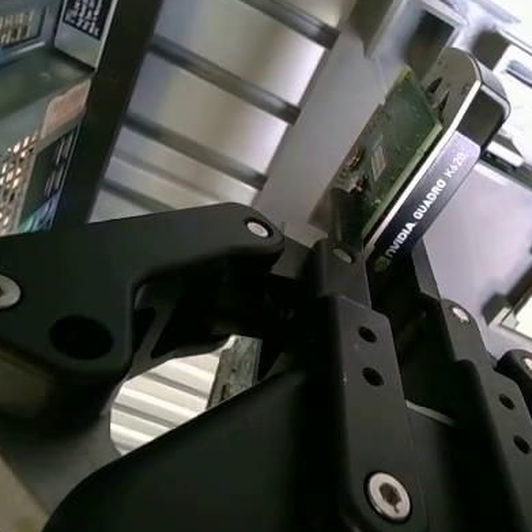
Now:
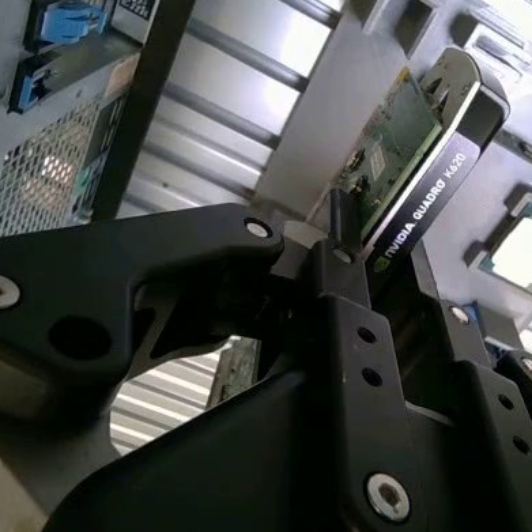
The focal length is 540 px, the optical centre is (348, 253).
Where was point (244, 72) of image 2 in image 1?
[222, 100]
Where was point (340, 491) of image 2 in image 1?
on the gripper
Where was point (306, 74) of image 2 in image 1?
[297, 101]
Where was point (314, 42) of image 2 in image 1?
[307, 65]
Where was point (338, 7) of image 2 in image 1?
[335, 22]
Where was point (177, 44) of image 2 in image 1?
[137, 67]
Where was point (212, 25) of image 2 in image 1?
[182, 43]
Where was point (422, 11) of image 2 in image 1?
[440, 29]
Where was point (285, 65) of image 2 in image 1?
[271, 92]
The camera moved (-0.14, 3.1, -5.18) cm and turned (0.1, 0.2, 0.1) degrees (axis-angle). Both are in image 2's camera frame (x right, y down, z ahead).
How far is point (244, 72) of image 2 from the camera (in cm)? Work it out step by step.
Same point in image 1: (222, 100)
Lens distortion: small
Without the rotation = (222, 100) rotated by (-0.1, -0.2, -0.1) degrees = (220, 101)
Disparity in y = 101 - 72 = 29 px
Pixels from centre = 101 - 253 = -152 px
Depth = (focal length × move down - pixels from centre × move ahead) / disparity = (540 × 3.1 - (-152) × (-5.18)) / 29 = (1674 - 787.36) / 29 = 886.64 / 29 = 30.6 cm
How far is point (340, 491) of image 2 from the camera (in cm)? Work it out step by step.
Same point in image 1: it moves with the camera, so can't triangulate
Depth ≈ 6.0 cm
